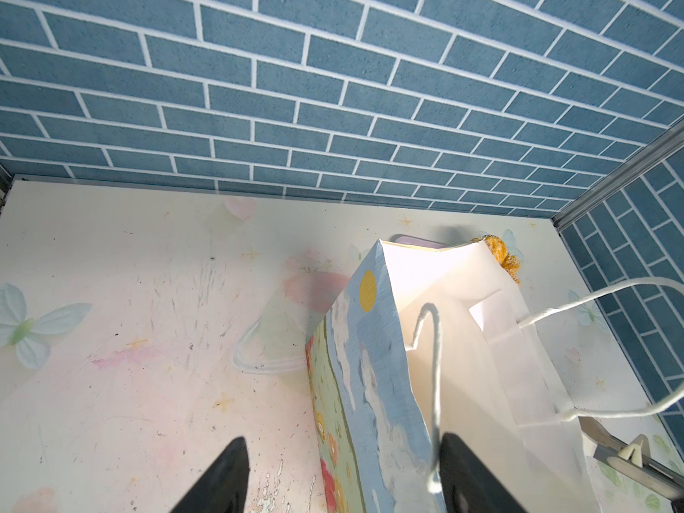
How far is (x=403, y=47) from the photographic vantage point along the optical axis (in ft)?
1.311

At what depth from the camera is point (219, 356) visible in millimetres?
399

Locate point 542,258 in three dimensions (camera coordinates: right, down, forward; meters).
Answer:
(0.494, 0.007, 0.712)

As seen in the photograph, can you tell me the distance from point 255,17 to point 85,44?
0.193m

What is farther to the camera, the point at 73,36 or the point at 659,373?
the point at 659,373

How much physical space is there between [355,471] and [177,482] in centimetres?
24.4

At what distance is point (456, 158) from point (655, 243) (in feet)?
1.649

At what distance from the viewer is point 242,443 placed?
91mm

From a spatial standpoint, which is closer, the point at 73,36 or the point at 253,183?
the point at 73,36

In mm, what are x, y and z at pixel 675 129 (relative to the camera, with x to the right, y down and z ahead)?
(684, -242, 612)

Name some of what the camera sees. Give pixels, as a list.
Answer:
- paper bag (370,356)

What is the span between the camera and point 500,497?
62 millimetres

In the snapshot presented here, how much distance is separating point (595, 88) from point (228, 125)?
600 millimetres

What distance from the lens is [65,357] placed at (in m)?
0.354

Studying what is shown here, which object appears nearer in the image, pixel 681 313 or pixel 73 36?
pixel 73 36

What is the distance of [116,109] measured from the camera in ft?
1.348

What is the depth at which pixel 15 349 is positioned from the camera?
1.133 ft

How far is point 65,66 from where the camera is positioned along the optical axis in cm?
36.3
